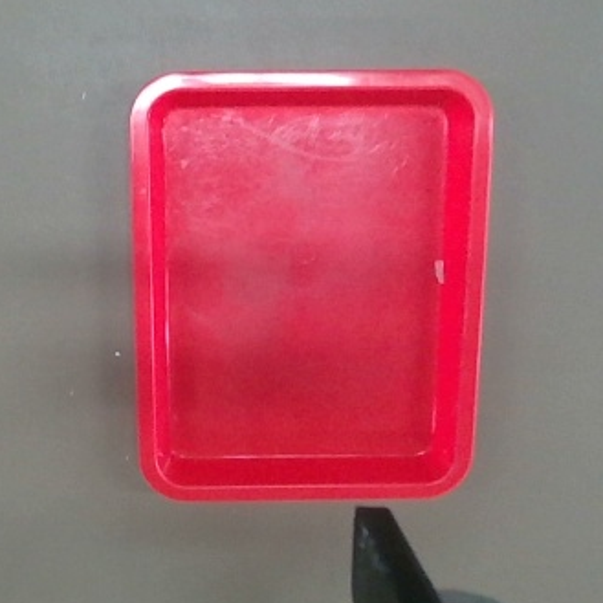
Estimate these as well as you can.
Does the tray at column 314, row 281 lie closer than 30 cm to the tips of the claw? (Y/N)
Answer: N.
